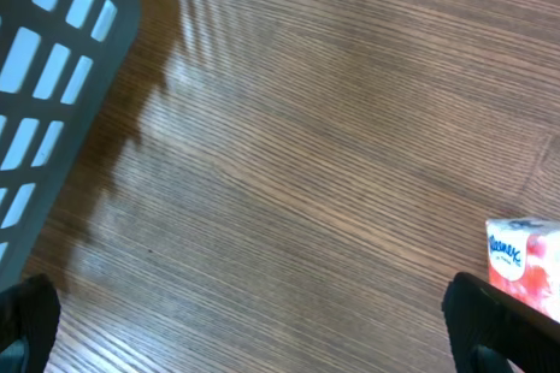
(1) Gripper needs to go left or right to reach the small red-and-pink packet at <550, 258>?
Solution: Right
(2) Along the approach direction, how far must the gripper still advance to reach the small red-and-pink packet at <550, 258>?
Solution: 5.7cm
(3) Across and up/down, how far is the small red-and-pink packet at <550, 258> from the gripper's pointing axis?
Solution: Right: 12.5cm / down: 3.7cm
